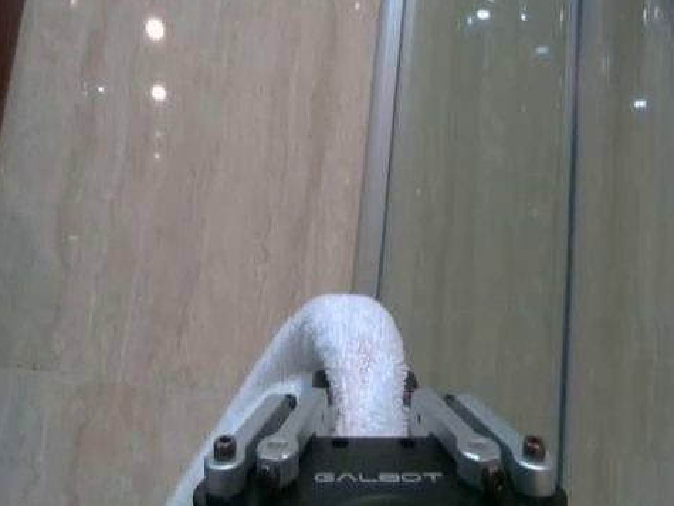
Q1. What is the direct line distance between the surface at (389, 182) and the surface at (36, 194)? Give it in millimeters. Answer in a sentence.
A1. Taking depth into account, the surface at (389, 182) and the surface at (36, 194) are 495mm apart.

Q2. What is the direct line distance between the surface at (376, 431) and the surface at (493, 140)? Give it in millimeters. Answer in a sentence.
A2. Taking depth into account, the surface at (376, 431) and the surface at (493, 140) are 424mm apart.

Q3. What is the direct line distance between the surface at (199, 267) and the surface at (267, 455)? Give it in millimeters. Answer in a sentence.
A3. Taking depth into account, the surface at (199, 267) and the surface at (267, 455) are 559mm apart.

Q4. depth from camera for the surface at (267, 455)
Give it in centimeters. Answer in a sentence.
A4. Measured from the camera, the surface at (267, 455) is 12.2cm away.

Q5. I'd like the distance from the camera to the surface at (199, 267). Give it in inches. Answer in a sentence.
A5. The estimated depth of the surface at (199, 267) from the camera is 25.7in.

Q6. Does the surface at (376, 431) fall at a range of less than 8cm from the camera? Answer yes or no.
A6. no

